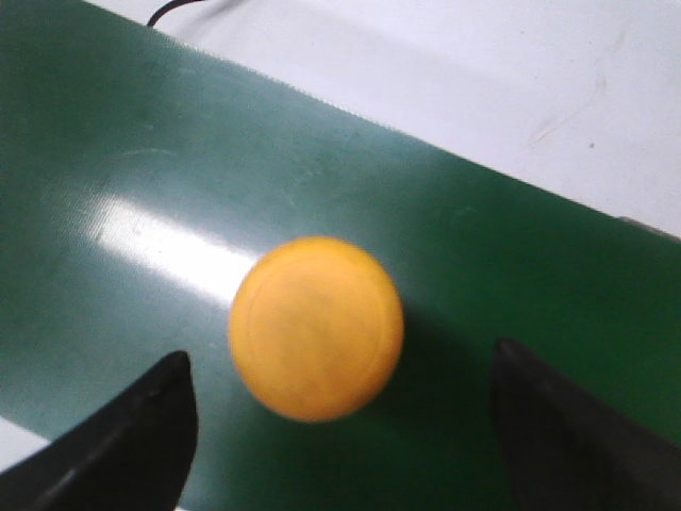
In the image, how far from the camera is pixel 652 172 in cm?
26.3

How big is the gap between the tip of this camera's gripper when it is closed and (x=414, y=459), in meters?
0.07

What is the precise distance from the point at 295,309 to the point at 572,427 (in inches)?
2.30

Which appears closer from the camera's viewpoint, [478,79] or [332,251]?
[332,251]

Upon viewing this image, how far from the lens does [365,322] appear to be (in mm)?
114

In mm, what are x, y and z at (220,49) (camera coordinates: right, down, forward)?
(-62, -103, 281)

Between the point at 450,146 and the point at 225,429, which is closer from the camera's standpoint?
the point at 225,429

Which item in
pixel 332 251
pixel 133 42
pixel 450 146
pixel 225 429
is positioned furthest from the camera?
pixel 450 146

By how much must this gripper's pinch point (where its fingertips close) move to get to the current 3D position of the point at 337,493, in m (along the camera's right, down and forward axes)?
(-0.003, 0.051, 0.058)

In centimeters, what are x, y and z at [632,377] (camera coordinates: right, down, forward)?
(10.0, 4.6, 18.0)

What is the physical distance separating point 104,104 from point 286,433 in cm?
13.8

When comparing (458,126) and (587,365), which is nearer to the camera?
(587,365)

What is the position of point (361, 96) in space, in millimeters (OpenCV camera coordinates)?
(12, -77, 275)

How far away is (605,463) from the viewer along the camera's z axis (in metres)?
0.07

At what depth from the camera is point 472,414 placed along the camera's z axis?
17.8 cm

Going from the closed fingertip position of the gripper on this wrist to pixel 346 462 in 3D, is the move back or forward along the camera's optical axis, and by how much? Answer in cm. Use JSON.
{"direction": "forward", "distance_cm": 6.0}

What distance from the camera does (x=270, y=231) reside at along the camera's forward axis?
0.19 meters

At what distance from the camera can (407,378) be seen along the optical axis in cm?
18.1

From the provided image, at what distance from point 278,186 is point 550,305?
0.11 meters

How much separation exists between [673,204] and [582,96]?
0.229ft

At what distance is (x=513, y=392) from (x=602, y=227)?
0.365 feet

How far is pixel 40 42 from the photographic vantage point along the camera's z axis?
20.5 cm

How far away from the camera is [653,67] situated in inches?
10.83

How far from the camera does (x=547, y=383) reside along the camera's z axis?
3.64 inches

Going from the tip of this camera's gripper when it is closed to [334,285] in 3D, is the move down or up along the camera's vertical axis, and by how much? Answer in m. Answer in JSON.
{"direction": "up", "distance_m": 0.022}

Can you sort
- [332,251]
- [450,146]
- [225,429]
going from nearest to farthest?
[332,251]
[225,429]
[450,146]

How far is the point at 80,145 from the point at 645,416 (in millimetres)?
221
